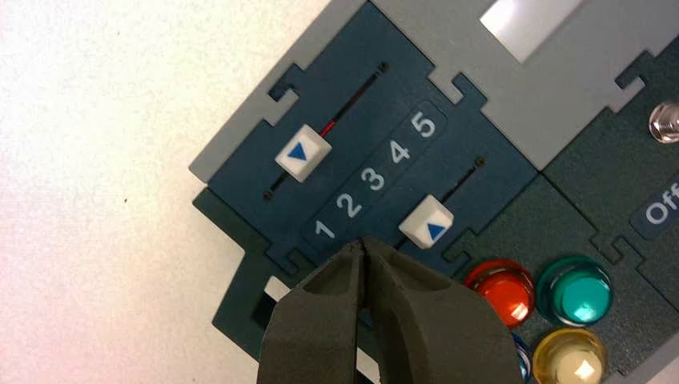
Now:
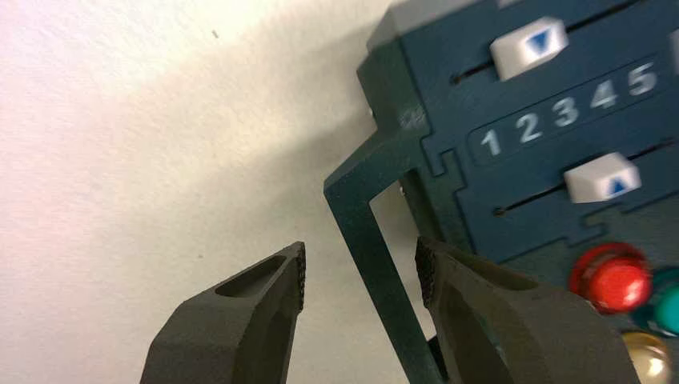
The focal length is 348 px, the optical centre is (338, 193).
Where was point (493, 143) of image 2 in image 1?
[325, 229]
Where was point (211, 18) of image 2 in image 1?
[112, 179]
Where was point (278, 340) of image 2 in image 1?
on the gripper
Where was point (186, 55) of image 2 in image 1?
[106, 217]
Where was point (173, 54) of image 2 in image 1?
[95, 221]
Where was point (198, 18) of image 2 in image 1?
[102, 184]
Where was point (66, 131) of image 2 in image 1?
[40, 318]
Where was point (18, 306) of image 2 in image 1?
out of view
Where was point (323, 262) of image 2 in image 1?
hidden
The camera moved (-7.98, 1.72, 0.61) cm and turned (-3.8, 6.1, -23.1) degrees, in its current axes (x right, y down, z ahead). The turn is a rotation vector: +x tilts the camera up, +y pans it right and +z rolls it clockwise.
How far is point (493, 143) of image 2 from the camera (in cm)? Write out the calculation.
Same point in image 1: (325, 229)
Lens distortion: small
Without the rotation = (325, 229) rotated by (3.8, -6.1, 23.1) degrees = (280, 191)
Disparity in x = 280 - 493 = -213 px
Pixels from centre = 280 - 338 = -58 px
Depth = (focal length * move right - pixels from centre * move ahead) / disparity = (348 * (-7.98) - (-58) * 0.61) / (-213) = (-2777.04 - (-35.38)) / (-213) = -2741.66 / (-213) = 12.9 cm
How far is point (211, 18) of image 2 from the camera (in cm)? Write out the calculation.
Same point in image 1: (112, 179)
Lens distortion: small
Without the rotation = (112, 179) rotated by (3.8, -6.1, 23.1) degrees = (84, 51)
Disparity in x = 84 - 211 = -127 px
Pixels from centre = 84 - 338 = -254 px
Depth = (focal length * move right - pixels from centre * move ahead) / disparity = (348 * (-7.98) - (-254) * 0.61) / (-127) = (-2777.04 - (-154.94)) / (-127) = -2622.1 / (-127) = 20.6 cm
